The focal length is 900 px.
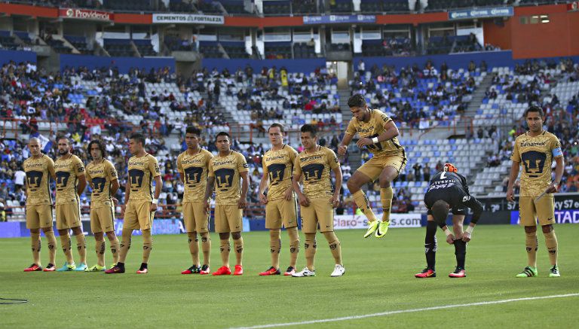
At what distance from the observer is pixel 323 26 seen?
2724 inches

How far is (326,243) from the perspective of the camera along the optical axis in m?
31.8

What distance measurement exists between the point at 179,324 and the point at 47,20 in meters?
55.9

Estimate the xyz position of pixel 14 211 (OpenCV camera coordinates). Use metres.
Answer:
(-12.57, 2.17, 41.25)

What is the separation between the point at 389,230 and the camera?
41.8 m

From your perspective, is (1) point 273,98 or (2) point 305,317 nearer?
(2) point 305,317

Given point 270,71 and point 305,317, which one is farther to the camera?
point 270,71

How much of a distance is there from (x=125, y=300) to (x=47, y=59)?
49.9 metres

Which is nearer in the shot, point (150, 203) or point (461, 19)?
point (150, 203)

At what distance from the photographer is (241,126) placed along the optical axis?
57.0m

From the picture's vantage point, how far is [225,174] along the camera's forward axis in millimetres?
17172

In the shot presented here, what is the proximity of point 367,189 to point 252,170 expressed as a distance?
21.4 ft

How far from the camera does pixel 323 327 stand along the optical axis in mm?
9172

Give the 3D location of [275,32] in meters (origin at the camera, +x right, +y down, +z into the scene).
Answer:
(-1.08, -10.24, 70.00)

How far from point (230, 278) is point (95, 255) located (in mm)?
10321

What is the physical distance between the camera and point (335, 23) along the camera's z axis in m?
67.8

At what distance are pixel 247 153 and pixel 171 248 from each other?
23435mm

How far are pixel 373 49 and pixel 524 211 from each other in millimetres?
54778

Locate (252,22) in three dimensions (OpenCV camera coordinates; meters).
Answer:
(-2.74, -10.70, 67.69)

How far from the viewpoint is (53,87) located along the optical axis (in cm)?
5422

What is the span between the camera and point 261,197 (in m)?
16.2

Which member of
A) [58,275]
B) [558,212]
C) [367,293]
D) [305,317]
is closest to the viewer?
[305,317]

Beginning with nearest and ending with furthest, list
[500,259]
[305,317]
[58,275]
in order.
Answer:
1. [305,317]
2. [58,275]
3. [500,259]
